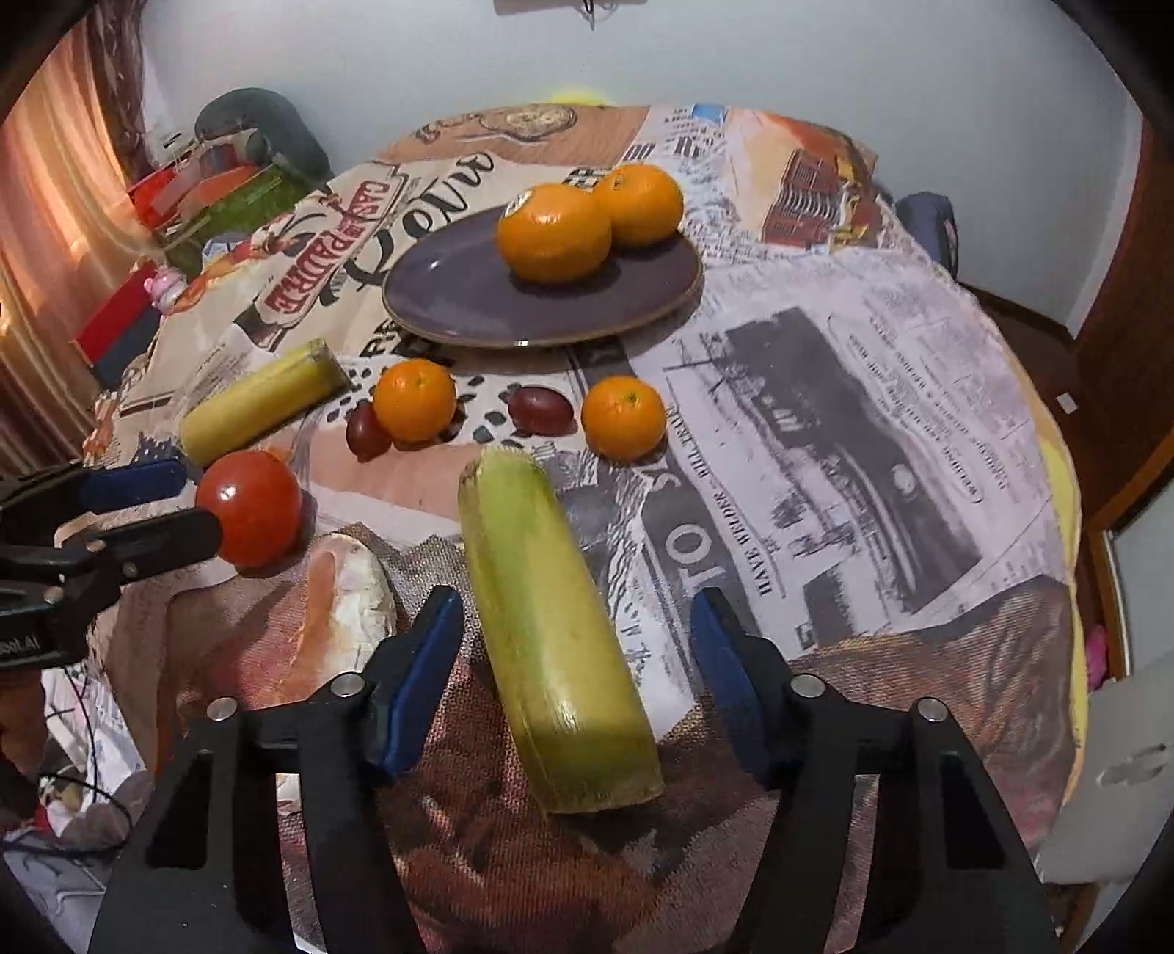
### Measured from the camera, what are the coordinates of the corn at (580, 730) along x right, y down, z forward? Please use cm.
(0.2, 5.6, 9.3)

